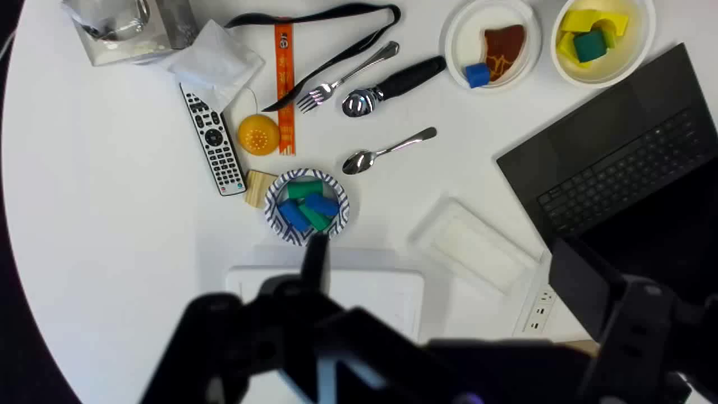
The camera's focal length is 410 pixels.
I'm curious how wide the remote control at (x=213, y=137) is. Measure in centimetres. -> Around 4.8 cm.
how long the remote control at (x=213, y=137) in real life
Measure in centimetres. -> Around 16.9 cm.
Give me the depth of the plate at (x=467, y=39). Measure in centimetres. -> Around 65.9 cm.
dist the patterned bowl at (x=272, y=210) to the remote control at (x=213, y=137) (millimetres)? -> Around 162 mm.
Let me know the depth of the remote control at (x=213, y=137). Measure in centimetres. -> Around 69.3 cm.
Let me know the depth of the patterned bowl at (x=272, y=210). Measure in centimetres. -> Around 75.6 cm.
